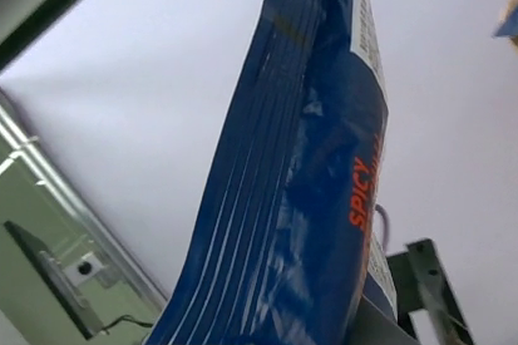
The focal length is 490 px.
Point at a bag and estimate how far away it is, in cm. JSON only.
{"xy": [270, 282], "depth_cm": 8.4}
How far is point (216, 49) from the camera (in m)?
0.793
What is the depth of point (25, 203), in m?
2.433
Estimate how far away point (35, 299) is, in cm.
251.9
